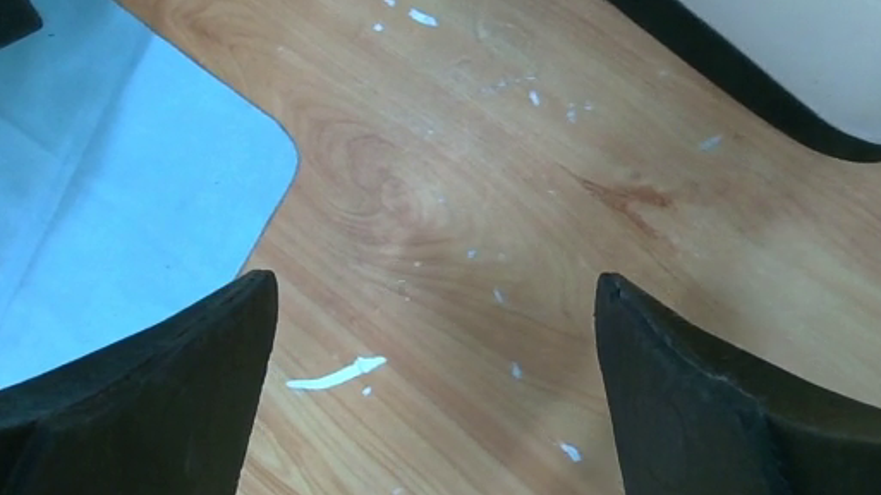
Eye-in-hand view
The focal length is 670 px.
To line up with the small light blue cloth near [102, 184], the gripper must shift left.
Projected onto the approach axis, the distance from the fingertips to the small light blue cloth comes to 6.3 centimeters.
